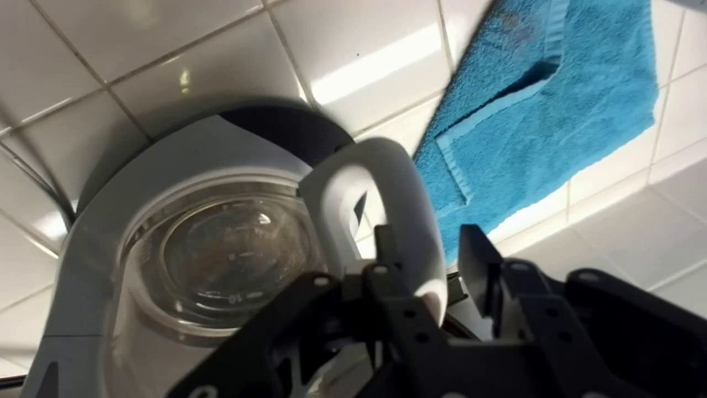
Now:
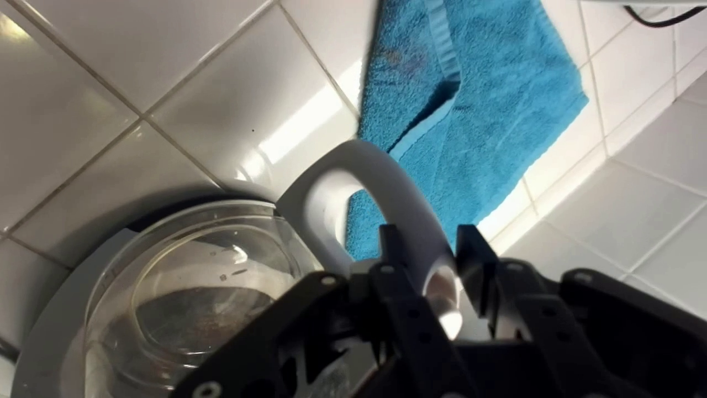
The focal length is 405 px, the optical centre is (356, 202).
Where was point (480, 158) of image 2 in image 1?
[542, 149]
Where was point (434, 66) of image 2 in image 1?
[539, 43]
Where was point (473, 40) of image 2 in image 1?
[580, 29]
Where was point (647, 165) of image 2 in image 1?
[682, 201]
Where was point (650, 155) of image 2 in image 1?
[687, 192]
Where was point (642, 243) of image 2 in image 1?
[661, 270]
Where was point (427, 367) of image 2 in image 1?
on the gripper
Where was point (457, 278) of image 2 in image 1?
moved
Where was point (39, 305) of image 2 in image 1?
[110, 167]
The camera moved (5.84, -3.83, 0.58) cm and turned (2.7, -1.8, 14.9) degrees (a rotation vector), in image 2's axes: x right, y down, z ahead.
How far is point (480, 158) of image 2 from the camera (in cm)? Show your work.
Same point in image 1: (542, 149)
Lens distortion: small
Without the rotation = (542, 149) rotated by (-2.7, 1.8, -14.9) degrees = (538, 120)
Disparity in x = 538 - 480 = 58 px
Pixels from centre = 538 - 356 = 182 px
Depth = (focal length * move right - pixels from centre * move ahead) / disparity = (405 * 5.84 - 182 * 0.58) / 58 = (2365.2 - 105.56) / 58 = 2259.64 / 58 = 39.0 cm
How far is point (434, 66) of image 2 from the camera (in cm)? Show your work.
Same point in image 1: (539, 43)
Lens distortion: small
Without the rotation = (539, 43) rotated by (-2.7, 1.8, -14.9) degrees = (506, 20)
Disparity in x = 506 - 434 = 72 px
Pixels from centre = 506 - 356 = 150 px
Depth = (focal length * move right - pixels from centre * move ahead) / disparity = (405 * 5.84 - 150 * 0.58) / 72 = (2365.2 - 87) / 72 = 2278.2 / 72 = 31.6 cm
